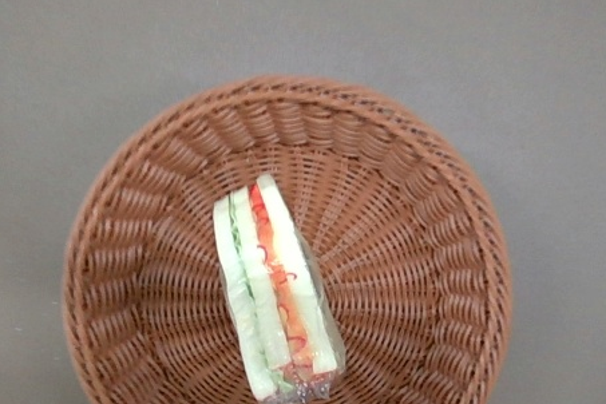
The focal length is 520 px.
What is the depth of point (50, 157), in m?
0.382
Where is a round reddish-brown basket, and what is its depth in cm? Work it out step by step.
Pixel: (126, 347)
Edges: (64, 296), (510, 296)
Size in the image = 510 - 64 = 446 px
Actual size ≈ 29.0 cm
Depth = focal length * actual size / size in the image = 520 * 29.0 / 446 = 33.8 cm
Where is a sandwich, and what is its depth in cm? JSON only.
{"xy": [273, 307], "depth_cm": 28.3}
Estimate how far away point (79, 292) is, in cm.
33.9
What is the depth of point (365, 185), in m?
0.369
